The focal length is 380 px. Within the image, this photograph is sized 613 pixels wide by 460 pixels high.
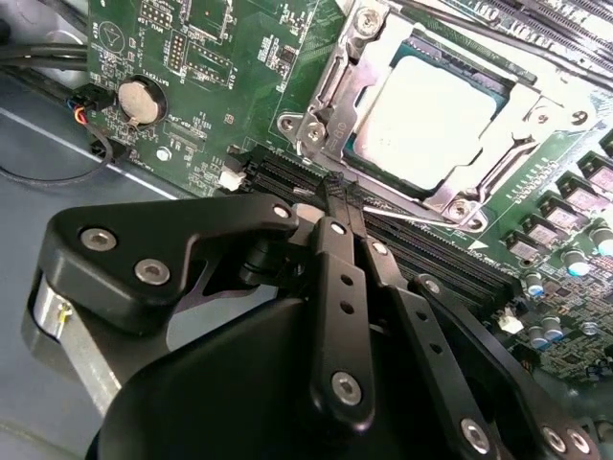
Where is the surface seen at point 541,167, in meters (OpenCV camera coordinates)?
(0.092, -0.024, 0.147)

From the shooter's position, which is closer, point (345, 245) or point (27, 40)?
point (345, 245)

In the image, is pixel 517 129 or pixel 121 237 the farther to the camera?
pixel 517 129

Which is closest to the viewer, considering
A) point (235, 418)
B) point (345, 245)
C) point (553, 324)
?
point (235, 418)

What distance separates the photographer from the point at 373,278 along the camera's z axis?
11.1 cm

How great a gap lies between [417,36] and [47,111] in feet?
0.635

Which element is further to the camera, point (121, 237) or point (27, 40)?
point (27, 40)

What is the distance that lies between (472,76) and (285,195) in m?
0.093

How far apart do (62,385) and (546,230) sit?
18.7 cm

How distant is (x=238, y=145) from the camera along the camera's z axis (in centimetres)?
17.8

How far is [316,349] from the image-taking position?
0.069 m

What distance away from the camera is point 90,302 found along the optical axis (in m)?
0.069

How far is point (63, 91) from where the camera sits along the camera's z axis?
205 mm

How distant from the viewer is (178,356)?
6.4 cm

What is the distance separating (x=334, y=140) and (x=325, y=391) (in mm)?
113

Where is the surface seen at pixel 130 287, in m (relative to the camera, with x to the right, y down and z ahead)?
(-0.031, 0.011, 0.067)

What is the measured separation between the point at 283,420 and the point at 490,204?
5.38 inches

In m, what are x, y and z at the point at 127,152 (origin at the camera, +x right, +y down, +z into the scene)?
(-0.092, -0.039, 0.197)

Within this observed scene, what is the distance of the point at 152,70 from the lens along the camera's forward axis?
167mm

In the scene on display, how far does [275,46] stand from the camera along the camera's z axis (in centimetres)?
14.7

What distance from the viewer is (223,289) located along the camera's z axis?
11.2cm

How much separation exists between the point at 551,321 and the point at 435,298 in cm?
11.5

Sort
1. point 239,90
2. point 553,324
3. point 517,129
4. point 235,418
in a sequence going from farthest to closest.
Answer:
point 553,324 → point 239,90 → point 517,129 → point 235,418
